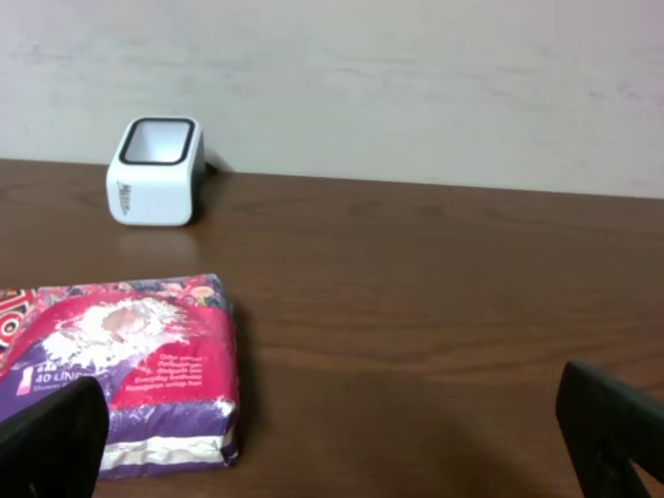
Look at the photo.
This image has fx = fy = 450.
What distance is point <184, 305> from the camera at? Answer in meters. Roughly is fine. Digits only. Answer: 0.28
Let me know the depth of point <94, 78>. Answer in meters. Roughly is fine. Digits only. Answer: 0.56
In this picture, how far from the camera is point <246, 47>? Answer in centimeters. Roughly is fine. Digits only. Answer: 54
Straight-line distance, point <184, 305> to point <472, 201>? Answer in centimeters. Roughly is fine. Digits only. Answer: 41
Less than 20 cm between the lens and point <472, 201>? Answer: no
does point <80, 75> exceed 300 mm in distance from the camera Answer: yes
